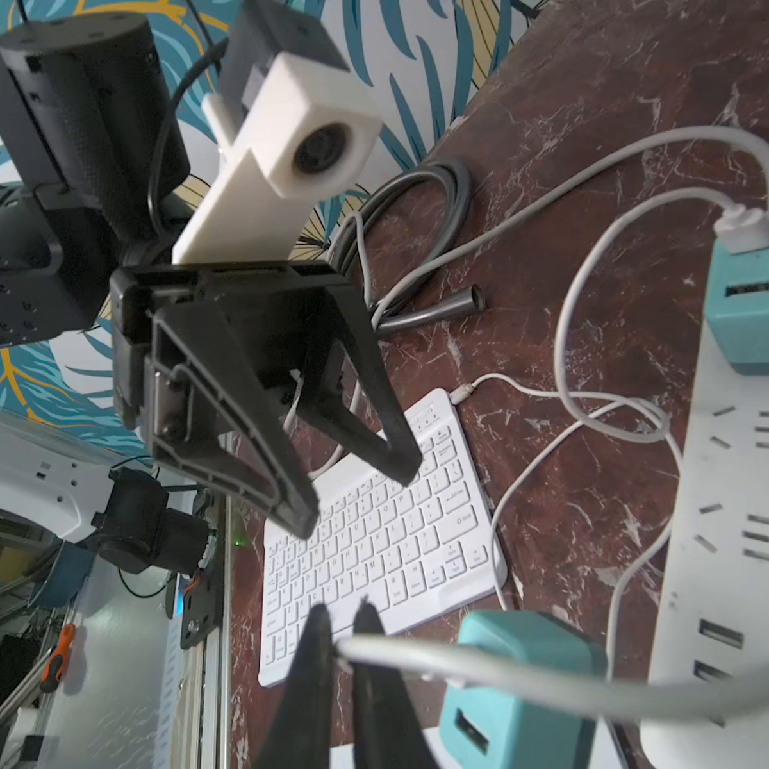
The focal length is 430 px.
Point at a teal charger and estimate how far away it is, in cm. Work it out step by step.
Location: (766, 286)
Endpoints: (764, 248), (764, 374)
Span in pixels = 374 - 248 = 126 px
Actual span ≈ 4.9 cm
Depth = focal length * actual span / span in pixels = 430 * 4.9 / 126 = 16.7 cm
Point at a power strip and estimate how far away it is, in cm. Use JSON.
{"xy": [744, 556], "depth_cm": 16.4}
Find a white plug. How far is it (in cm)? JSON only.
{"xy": [744, 231], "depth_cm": 15.6}
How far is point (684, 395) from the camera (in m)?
0.224
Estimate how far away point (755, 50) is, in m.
0.275
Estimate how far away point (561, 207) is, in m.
0.345
